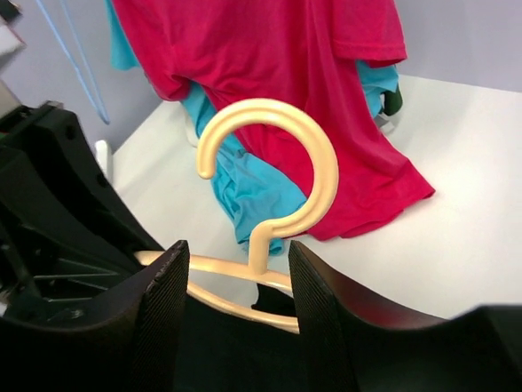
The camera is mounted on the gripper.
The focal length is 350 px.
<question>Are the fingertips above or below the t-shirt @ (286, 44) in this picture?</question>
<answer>The fingertips appear below the t-shirt @ (286, 44) in the picture.</answer>
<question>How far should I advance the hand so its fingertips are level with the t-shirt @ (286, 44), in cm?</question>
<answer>Approximately 40.5 centimetres.</answer>
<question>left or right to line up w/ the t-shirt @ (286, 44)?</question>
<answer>Easy: right.</answer>
